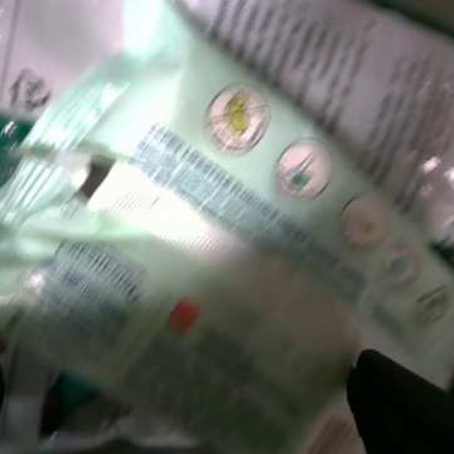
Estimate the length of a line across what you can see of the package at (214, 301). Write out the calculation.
True span: about 9.5 cm
Endpoints: (22, 146), (335, 400)
Span in pixels = sqrt((335 - 22)^2 + (400 - 146)^2) = 403 px
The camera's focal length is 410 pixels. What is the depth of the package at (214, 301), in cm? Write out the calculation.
Distance from the camera = focal length * true span / span in pixels = 410 * 9.5 / 403 = 9.7 cm
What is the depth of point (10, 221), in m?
0.09
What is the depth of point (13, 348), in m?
0.10
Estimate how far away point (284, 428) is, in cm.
9.7
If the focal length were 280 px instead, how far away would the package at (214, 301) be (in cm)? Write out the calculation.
Distance from the camera = focal length * true span / span in pixels = 280 * 9.5 / 403 = 6.6 cm
